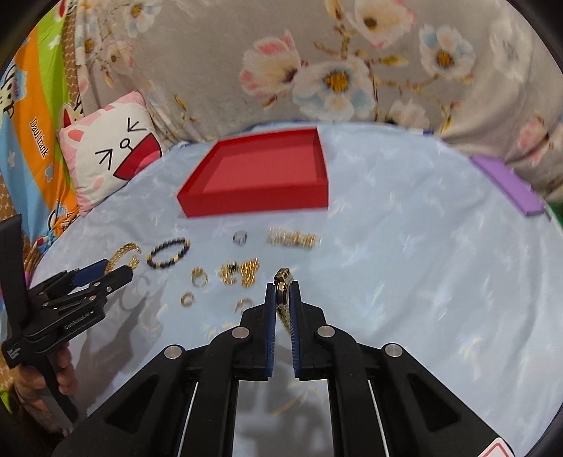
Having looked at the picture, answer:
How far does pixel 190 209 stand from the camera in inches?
13.20

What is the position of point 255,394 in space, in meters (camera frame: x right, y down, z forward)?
(-0.023, 0.137, 0.150)

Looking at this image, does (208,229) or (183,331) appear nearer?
(183,331)

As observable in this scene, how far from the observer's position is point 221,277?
25.1cm

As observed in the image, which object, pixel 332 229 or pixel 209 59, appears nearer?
pixel 332 229

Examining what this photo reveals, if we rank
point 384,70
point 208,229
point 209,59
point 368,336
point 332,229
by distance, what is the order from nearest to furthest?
point 368,336, point 332,229, point 208,229, point 384,70, point 209,59

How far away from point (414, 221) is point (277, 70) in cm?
49.1

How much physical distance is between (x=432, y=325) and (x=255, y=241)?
23.8cm

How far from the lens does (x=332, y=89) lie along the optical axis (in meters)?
0.470

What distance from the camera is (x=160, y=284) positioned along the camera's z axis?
25.2cm

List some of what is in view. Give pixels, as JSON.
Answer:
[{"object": "beaded bracelet", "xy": [168, 252]}, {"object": "gold watch", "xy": [282, 281]}]

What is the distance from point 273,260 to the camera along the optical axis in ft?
0.862

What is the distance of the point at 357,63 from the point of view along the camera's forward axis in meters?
0.389

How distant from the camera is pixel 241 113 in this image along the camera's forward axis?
0.575 m

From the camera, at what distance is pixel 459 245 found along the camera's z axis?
224 millimetres

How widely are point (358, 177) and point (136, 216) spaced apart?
18.05 inches

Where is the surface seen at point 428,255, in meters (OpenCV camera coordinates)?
(0.183, 0.024, 0.230)

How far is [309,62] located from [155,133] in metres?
0.537
